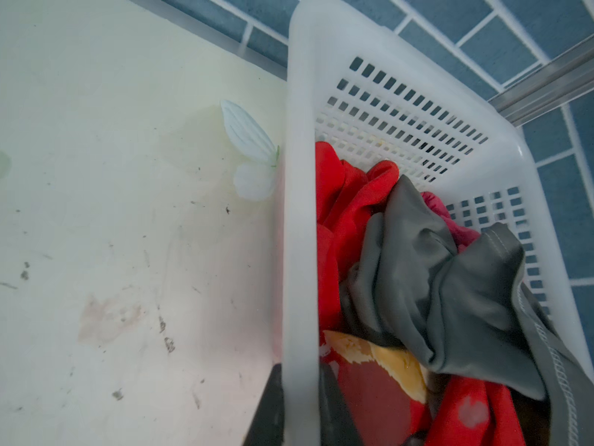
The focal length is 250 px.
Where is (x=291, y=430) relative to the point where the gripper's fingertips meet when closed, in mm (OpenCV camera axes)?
(-1, 7, -16)

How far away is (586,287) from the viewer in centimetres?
23.9

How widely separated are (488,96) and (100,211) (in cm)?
42.1

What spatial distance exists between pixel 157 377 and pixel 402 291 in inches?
6.14

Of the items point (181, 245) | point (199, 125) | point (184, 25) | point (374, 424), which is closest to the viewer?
point (374, 424)

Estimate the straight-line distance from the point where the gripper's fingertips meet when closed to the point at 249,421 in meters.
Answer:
0.10

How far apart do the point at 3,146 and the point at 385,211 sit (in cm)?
24.4

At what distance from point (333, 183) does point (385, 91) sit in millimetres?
73

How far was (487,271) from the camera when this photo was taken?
176 millimetres

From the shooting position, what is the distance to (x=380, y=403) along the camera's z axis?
0.428ft

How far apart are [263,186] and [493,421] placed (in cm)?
20.7

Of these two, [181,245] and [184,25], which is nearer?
[181,245]

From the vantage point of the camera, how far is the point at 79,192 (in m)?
0.15

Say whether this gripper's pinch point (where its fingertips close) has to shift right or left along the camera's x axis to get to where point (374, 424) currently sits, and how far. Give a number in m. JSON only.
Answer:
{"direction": "right", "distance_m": 0.041}

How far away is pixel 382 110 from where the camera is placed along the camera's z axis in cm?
20.0

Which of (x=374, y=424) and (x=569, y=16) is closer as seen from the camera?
(x=374, y=424)

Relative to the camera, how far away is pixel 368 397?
0.13 meters

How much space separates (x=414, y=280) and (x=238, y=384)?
13.5 centimetres

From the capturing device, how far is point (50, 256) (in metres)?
0.14

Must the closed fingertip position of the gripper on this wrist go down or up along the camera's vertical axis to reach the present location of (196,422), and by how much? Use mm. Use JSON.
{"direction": "down", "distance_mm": 60}

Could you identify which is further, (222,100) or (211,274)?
(222,100)

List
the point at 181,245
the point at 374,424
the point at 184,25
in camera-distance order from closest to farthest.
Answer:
1. the point at 374,424
2. the point at 181,245
3. the point at 184,25

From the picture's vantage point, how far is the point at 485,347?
14.8cm

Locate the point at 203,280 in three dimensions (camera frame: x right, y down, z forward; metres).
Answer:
(-0.064, 0.038, 0.172)

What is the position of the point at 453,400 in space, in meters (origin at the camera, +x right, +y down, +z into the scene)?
(0.087, 0.093, 0.136)

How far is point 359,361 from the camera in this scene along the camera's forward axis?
0.14 meters

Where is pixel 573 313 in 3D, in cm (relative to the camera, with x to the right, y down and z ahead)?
(20.8, 6.3, 18.5)
